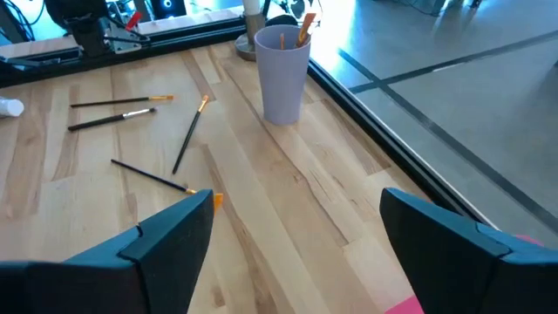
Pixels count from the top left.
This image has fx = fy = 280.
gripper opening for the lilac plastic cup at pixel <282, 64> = 0.064 m
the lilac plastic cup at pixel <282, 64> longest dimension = 0.142 m
